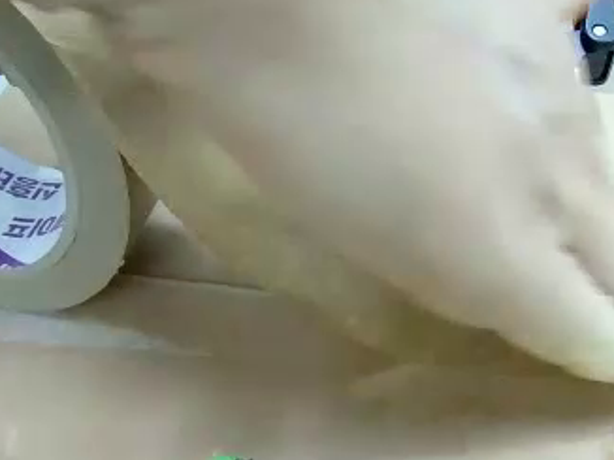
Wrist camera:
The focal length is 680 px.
Compare pixel (x=377, y=366) with pixel (x=142, y=436): which one is closer to the camera?
(A) pixel (x=142, y=436)
(B) pixel (x=377, y=366)
-> (A) pixel (x=142, y=436)
distance from camera to pixel (x=196, y=417)?
(A) 8.5 cm
(B) 15.8 cm
-> (B) 15.8 cm
Please tell me the depth of pixel (x=81, y=455) as seen from the camera.
(A) 15.1 cm
(B) 8.7 cm
-> (A) 15.1 cm
How far back from the lens is pixel (x=0, y=376)?
(A) 8.1 cm
(B) 17.4 cm
-> (B) 17.4 cm
Kindly provide the distance between pixel (x=95, y=419) and pixel (x=377, y=366).
(A) 3.6 cm
(B) 1.8 cm
(C) 7.4 cm
(D) 0.9 cm
-> (C) 7.4 cm
Is it more than 12 cm from the camera to pixel (x=95, y=419)?
(A) Yes
(B) No
-> (A) Yes
How far is pixel (x=509, y=438) from where the picture was taken?
(A) 14.6 cm
(B) 8.1 cm
-> (A) 14.6 cm
